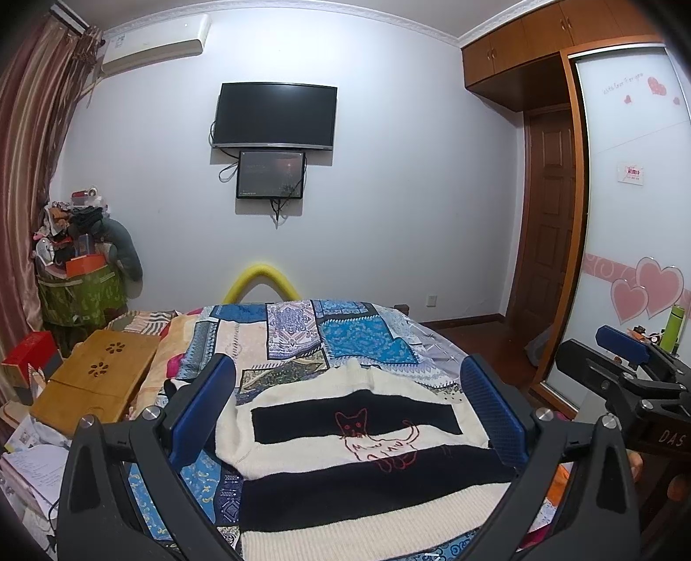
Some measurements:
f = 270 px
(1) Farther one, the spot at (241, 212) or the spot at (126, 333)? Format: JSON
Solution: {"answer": "spot at (241, 212)"}
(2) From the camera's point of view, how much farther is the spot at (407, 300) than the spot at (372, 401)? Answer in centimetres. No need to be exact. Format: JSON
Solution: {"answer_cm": 156}
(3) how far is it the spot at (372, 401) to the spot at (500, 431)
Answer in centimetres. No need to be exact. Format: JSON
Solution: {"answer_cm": 42}
